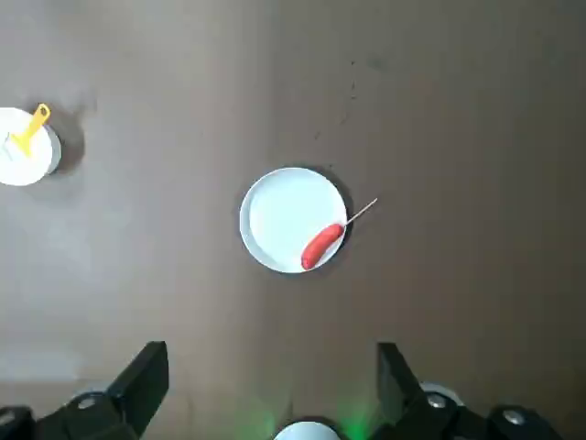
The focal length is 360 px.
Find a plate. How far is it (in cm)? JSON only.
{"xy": [287, 206], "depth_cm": 61.7}
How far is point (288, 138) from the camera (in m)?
0.600
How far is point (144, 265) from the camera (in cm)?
63.2
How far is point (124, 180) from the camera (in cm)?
60.3
